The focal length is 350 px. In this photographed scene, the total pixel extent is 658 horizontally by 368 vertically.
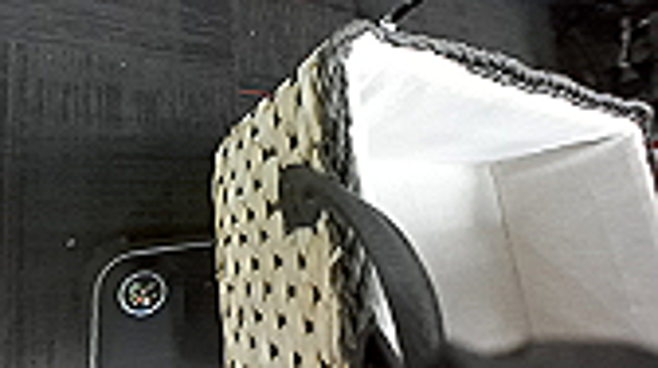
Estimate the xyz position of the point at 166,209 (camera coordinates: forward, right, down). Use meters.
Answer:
(0.733, -0.330, 0.033)

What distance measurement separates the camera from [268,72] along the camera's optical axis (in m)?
0.92

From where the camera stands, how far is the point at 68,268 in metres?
0.64

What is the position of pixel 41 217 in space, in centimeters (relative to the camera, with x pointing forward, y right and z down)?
(62.8, -51.1, 4.2)

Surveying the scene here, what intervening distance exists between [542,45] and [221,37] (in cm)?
147.8

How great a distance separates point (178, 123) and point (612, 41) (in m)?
1.94

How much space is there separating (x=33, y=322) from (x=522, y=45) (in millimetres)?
1857

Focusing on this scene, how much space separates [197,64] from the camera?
2.708 ft

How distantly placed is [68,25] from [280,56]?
0.47 metres

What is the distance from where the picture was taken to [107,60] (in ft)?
2.40

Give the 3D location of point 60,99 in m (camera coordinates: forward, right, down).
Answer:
(0.675, -0.511, -0.182)

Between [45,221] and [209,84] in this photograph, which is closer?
[45,221]

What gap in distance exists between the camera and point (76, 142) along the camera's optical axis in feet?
2.21

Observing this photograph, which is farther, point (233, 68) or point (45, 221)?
point (233, 68)

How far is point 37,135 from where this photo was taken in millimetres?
646

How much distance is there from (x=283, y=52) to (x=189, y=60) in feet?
0.83

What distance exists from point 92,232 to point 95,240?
0.054ft

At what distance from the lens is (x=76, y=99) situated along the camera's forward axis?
68.8 centimetres

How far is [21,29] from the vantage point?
66.8 cm

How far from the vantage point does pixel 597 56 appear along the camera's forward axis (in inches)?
65.10
